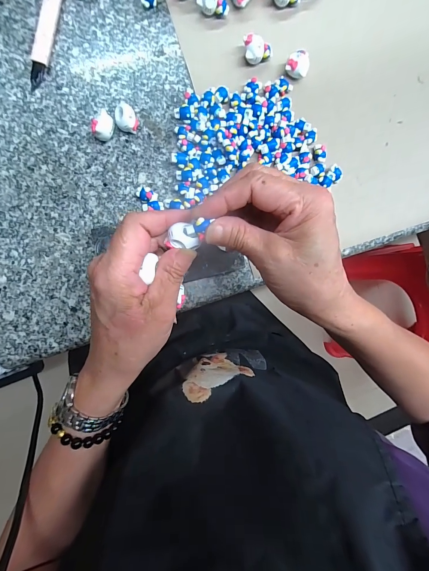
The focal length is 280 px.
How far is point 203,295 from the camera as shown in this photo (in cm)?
31.2

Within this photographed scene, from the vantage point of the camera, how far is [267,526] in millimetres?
151

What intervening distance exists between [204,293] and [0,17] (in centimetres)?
36.2

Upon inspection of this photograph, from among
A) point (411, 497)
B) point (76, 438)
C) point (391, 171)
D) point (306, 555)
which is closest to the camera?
point (306, 555)

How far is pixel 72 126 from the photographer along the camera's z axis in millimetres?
297

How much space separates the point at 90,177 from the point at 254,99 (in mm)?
205

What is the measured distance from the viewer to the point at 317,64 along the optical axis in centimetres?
33.9

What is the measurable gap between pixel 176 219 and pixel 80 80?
23.4 centimetres

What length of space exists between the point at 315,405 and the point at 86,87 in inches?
15.33

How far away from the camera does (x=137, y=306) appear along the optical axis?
0.186m

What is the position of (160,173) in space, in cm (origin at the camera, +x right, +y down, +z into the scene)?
(-6.0, -12.6, 30.9)

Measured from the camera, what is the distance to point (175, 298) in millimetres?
204

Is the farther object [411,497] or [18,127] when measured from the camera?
[18,127]

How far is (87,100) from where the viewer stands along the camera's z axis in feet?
0.982

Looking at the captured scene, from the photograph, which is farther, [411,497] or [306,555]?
[411,497]

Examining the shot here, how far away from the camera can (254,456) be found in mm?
184

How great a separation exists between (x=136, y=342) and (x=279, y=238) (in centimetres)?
11.9

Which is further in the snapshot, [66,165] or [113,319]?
[66,165]

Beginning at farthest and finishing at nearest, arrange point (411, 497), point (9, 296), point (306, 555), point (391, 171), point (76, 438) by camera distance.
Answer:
point (391, 171)
point (9, 296)
point (76, 438)
point (411, 497)
point (306, 555)

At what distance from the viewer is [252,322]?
1.509 ft

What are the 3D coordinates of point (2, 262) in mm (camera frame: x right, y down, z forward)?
(-217, -24, 281)

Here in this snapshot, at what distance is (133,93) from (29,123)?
115 mm

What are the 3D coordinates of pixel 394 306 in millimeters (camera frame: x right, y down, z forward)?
(716, 84, 1092)
